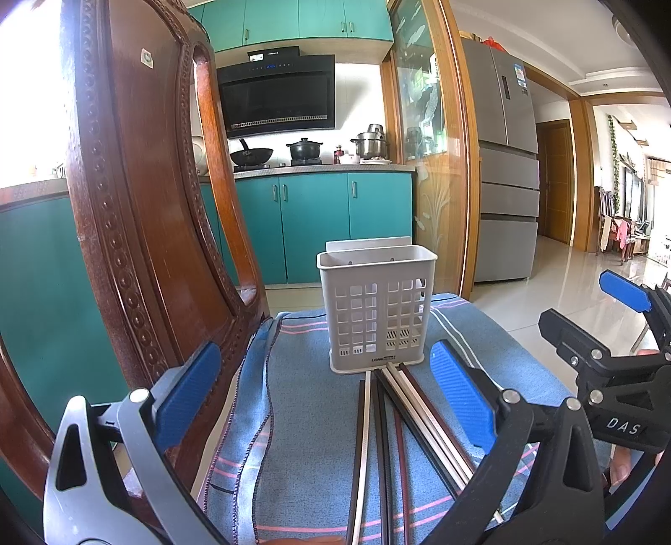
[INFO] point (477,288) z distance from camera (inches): 65.0
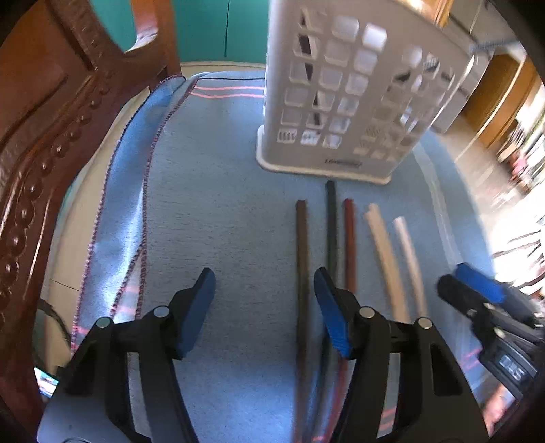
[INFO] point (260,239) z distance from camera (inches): 5.8
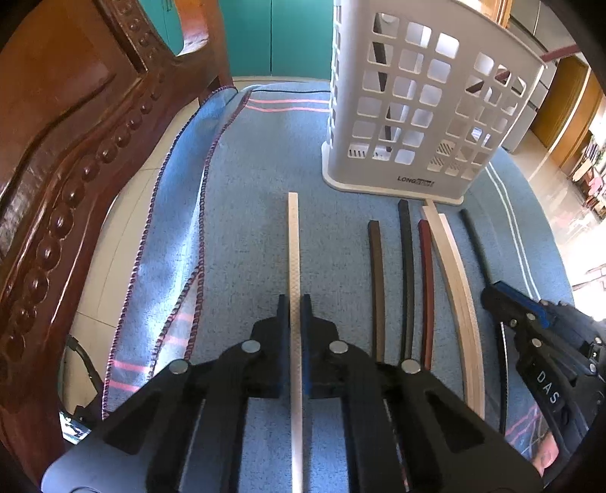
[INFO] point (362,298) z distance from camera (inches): 5.4
